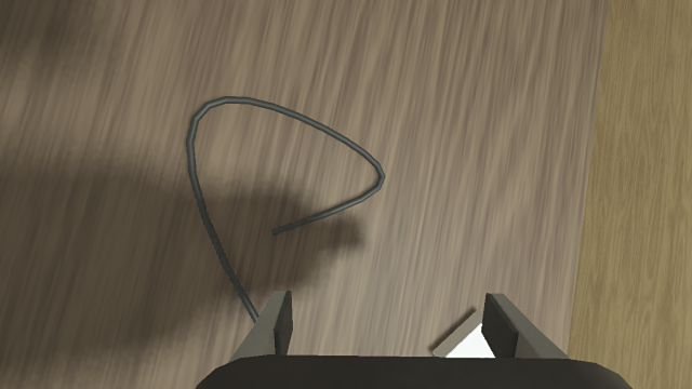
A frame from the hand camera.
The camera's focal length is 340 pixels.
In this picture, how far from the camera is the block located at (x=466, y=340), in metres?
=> 0.205 metres.
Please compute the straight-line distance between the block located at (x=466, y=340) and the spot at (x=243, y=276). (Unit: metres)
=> 0.138 metres.
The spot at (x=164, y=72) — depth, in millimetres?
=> 185 millimetres.
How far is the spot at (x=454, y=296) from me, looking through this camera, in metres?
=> 0.219 metres.
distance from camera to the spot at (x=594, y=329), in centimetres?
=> 57.1 centimetres.
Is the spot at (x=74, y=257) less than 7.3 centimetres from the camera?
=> No.
